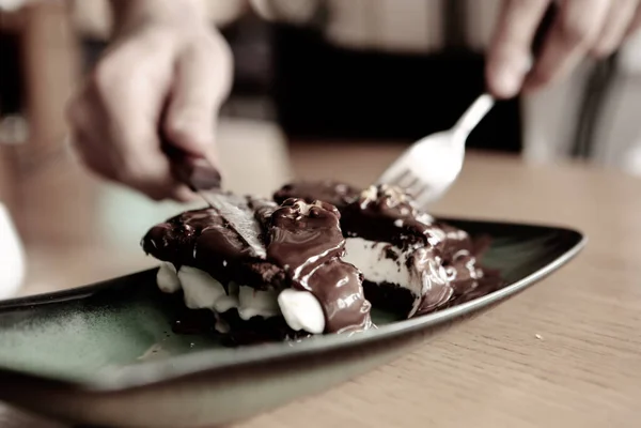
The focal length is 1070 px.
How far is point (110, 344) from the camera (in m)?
0.373
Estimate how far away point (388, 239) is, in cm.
40.8
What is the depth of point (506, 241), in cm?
47.6
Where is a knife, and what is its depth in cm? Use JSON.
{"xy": [214, 197], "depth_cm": 43.4}
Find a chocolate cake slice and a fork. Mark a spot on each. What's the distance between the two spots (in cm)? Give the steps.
Chocolate cake slice: pixel (268, 280), depth ~ 35.0 cm
Fork: pixel (436, 157), depth ~ 48.9 cm
Difference in the image plane ~ 8.4 cm
Depth difference = 48.9 - 35.0 = 13.9 cm
Total distance = sqrt(difference in the image plane**2 + depth difference**2) = sqrt(8.4**2 + 13.9**2) = 16.2 cm
